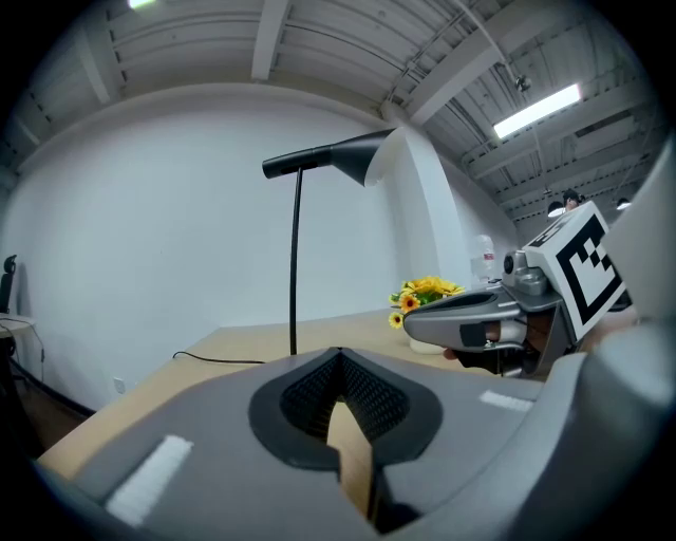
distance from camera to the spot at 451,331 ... 107 millimetres
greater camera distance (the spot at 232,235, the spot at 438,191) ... the spot at 438,191
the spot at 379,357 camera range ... 94 millimetres
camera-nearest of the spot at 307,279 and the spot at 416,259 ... the spot at 307,279
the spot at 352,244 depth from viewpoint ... 1032 millimetres
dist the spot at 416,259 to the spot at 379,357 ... 1238 millimetres
